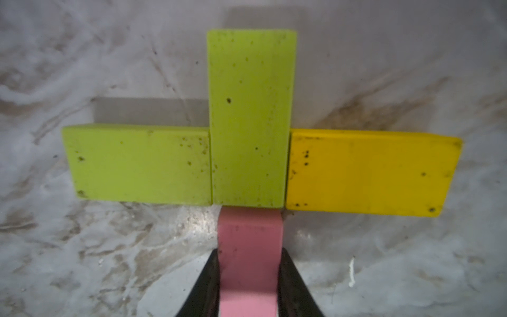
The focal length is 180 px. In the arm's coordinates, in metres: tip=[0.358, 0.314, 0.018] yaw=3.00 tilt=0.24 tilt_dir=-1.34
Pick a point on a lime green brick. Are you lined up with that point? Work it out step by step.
Lime green brick: at (250, 56)
Spot straight below the gripper: (251, 258)
Gap right in the image ~ 0.001 m
Gap up in the image ~ 0.088 m
Image right, in the arm's axes = (cos(yaw), sin(yaw)) = (cos(3.00), sin(3.00)) = (-0.990, 0.141)
Image up, in the arm's axes = (-sin(yaw), cos(yaw)) = (-0.141, -0.990)
Move = gap right * image right + gap up * image up = 0.001 * (-0.990, 0.141) + 0.088 * (-0.141, -0.990) = (-0.013, -0.087) m
Target = tip + move = (0.358, 0.314) + (-0.013, -0.087) = (0.345, 0.227) m
Length of the move = sqrt((-0.013)**2 + (-0.087)**2) = 0.088 m
Lined up (within 0.02 m)? 0.088 >= 0.02, so no
